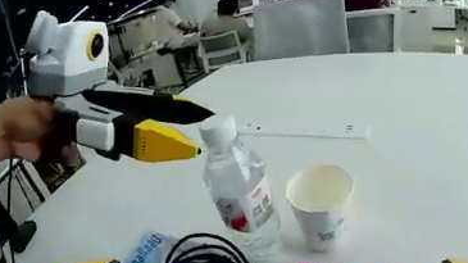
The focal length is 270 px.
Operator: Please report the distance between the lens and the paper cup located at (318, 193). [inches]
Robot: Looks like 11.5 in.
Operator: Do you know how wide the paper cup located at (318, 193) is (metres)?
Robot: I'd put it at 0.061 m.
